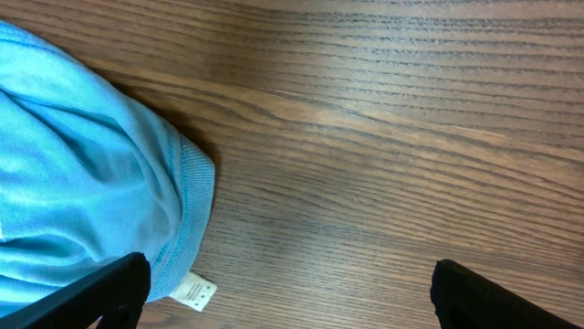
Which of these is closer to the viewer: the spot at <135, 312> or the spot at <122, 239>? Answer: the spot at <135, 312>
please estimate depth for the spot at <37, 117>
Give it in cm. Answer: 15.8 centimeters
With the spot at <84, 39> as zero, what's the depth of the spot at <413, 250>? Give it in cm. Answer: 3.4 centimeters
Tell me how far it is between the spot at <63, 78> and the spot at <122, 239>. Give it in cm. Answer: 10.0 centimeters
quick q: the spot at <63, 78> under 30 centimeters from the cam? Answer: yes
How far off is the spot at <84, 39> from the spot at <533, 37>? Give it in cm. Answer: 23.5 centimeters
